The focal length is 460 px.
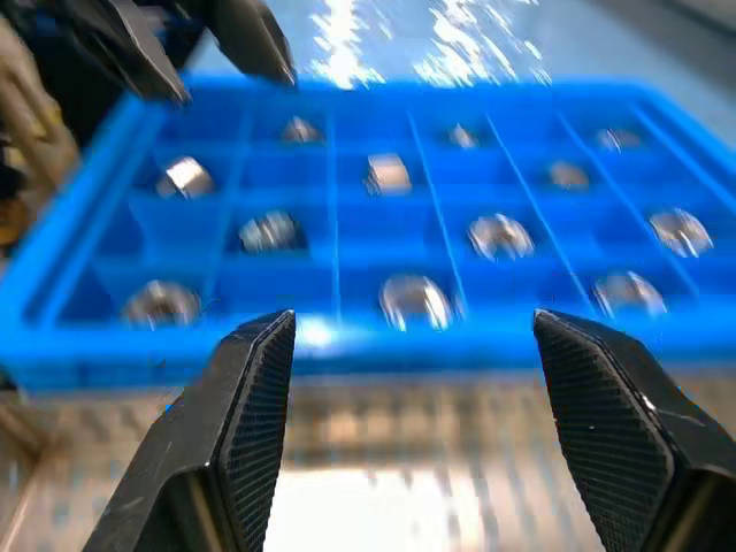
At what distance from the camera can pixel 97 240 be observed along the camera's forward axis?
20.4 centimetres

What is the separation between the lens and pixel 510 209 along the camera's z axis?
25.3cm

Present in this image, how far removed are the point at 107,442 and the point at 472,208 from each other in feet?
0.668

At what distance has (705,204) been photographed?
0.258 metres

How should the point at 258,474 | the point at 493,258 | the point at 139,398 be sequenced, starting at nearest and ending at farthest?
the point at 258,474 → the point at 139,398 → the point at 493,258

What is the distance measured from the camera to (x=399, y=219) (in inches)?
9.98

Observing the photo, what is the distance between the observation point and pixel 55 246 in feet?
0.602

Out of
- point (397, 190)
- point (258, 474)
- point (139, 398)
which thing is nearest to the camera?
point (258, 474)

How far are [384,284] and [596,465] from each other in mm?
140

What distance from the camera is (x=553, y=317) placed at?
0.098 m

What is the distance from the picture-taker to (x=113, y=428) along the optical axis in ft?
0.556

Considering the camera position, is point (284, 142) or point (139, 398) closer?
point (139, 398)

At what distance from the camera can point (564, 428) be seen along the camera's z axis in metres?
0.093

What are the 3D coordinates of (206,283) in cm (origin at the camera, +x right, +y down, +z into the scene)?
(-7.0, 0.4, 20.2)

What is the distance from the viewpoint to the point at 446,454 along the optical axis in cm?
18.8

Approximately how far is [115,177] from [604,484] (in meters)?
0.249

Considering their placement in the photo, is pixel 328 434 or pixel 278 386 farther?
pixel 328 434

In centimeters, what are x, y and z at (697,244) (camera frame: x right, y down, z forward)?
(17.6, -1.6, 23.7)

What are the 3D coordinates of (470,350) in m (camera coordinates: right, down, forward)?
(0.038, 0.027, 0.159)

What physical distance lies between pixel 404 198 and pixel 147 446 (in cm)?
20.2

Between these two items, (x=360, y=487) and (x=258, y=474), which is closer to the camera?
(x=258, y=474)

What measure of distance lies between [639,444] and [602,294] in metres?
0.165

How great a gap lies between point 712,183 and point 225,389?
0.300 m
